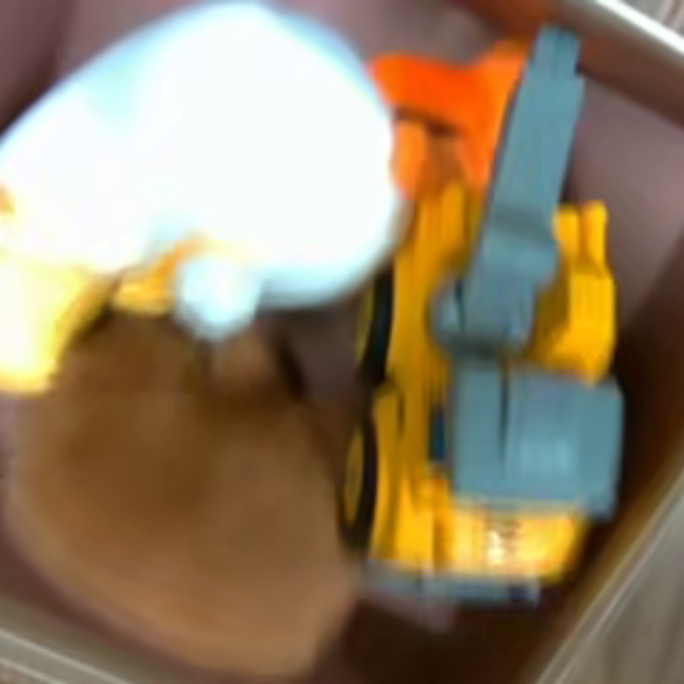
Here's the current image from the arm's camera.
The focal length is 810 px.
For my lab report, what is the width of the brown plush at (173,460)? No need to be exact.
3 in
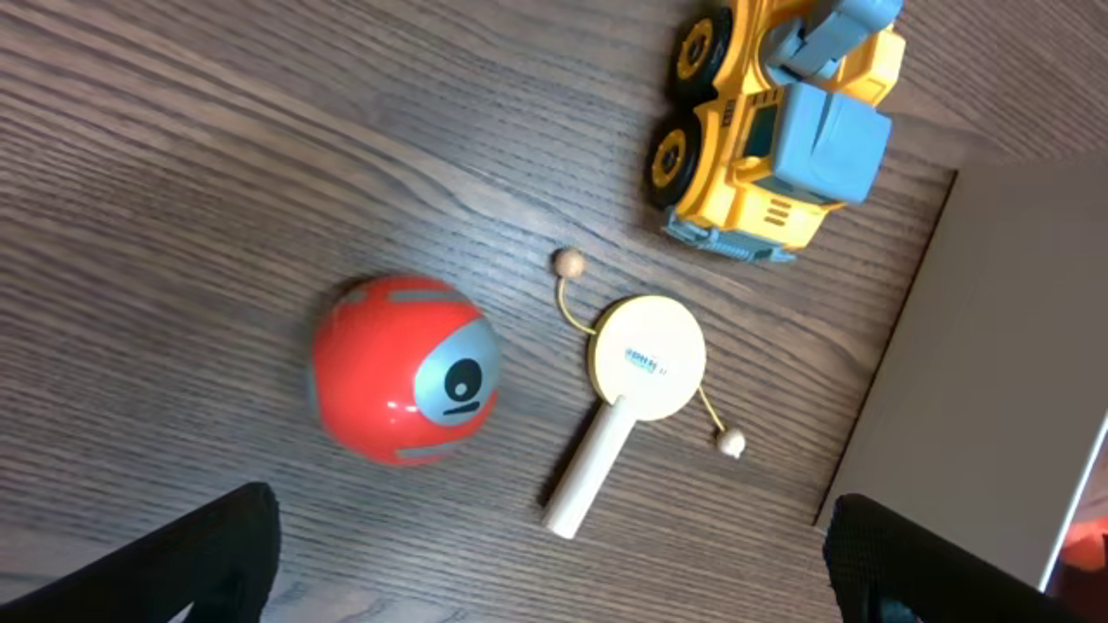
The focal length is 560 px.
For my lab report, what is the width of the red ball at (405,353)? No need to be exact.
2 in
